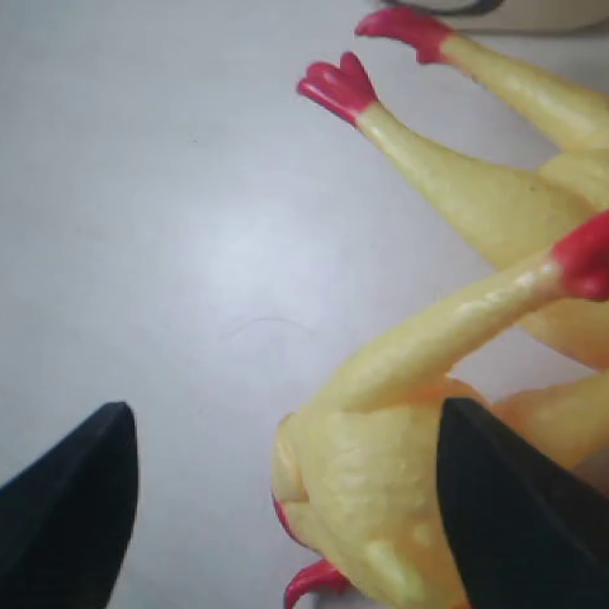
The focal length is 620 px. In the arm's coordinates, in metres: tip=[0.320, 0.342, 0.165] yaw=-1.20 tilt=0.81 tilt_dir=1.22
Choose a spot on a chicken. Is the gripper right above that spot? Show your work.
Chicken: at (355, 453)
Going straight down, the gripper lands at: (551, 408)
Gap right in the image ≈ -0.032 m
Gap up in the image ≈ -0.012 m
Image right, in the arm's axes = (cos(yaw), sin(yaw)) = (cos(-1.20), sin(-1.20)) = (0.362, -0.932)
Image up, in the arm's axes = (-sin(yaw), cos(yaw)) = (0.932, 0.362)
Move = gap right × image right + gap up × image up = -0.032 × (0.362, -0.932) + (-0.012) × (0.932, 0.362) = (-0.023, 0.025) m
Target = tip + move = (0.320, 0.342) + (-0.023, 0.025) = (0.297, 0.367) m
Distance to move = √((-0.023)² + 0.025²) = 0.034 m
Lined up (within 0.02 m)? 0.034 ≥ 0.02, so no
